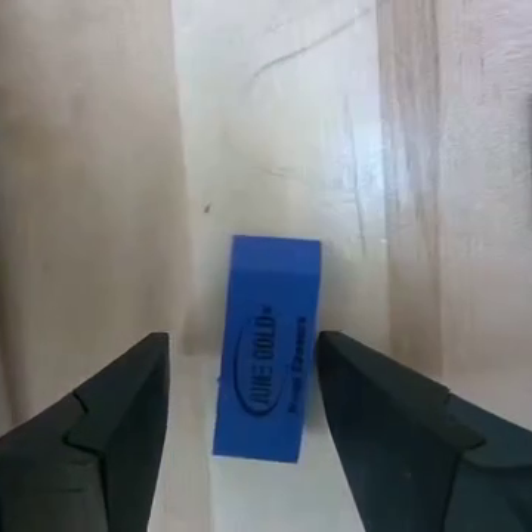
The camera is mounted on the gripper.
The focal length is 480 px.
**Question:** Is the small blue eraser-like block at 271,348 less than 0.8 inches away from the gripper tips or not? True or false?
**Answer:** True

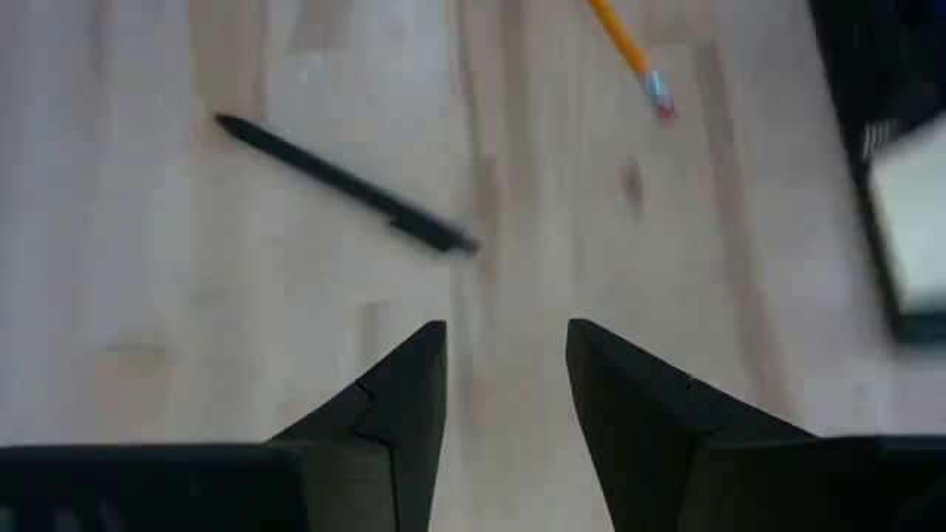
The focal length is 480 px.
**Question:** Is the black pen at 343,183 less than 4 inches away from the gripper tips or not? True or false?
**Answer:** False

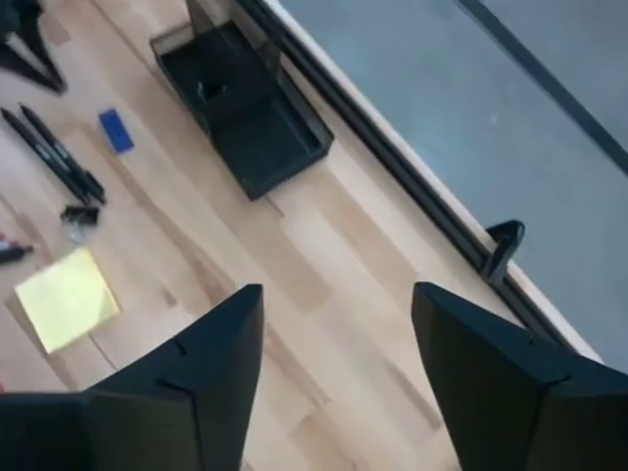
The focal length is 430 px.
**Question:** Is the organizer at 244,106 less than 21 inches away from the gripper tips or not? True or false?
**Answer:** True

